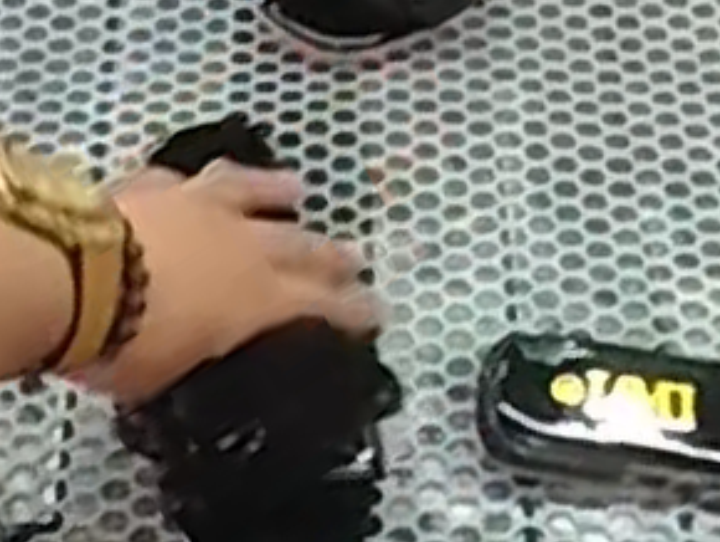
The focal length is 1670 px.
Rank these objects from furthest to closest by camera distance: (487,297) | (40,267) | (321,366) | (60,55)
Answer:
(60,55), (487,297), (321,366), (40,267)

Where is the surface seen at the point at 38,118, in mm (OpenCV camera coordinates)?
(-160, -76, 828)

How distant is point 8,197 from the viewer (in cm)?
58.7

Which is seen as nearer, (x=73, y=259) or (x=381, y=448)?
(x=73, y=259)

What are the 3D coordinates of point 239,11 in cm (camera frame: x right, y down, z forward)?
(-6.3, -13.5, 86.6)

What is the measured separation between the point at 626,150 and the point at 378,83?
12.8 cm

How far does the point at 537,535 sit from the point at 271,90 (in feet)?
0.898

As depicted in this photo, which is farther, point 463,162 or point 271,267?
point 463,162

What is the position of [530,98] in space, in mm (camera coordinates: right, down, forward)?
(85, -86, 837)

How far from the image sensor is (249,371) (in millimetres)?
669

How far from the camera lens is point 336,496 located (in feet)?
2.257

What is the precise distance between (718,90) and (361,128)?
18.3 centimetres

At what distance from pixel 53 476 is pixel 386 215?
202mm

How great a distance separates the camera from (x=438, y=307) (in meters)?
0.759

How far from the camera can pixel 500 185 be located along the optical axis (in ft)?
2.649

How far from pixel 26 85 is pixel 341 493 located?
0.289m

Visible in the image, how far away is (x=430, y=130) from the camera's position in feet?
2.702

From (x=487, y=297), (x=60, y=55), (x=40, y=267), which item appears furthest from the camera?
(x=60, y=55)

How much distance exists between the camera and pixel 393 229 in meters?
0.789

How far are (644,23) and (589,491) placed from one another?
279 mm

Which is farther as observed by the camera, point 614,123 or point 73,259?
point 614,123

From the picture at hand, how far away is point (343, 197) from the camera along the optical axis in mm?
801

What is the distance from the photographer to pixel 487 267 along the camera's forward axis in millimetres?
779
